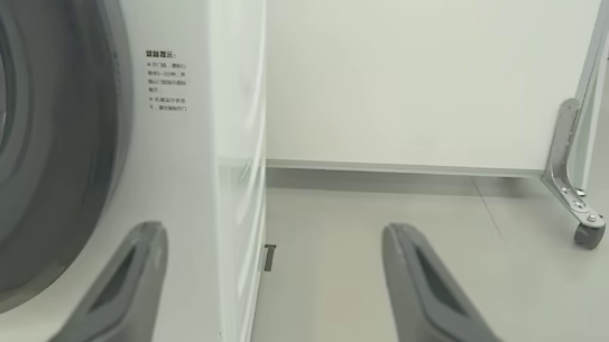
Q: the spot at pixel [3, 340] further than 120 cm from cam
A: no
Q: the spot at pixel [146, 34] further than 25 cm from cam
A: yes
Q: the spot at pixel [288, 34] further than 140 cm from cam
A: no
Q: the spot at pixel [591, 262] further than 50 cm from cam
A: yes
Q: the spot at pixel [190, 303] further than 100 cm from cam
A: no
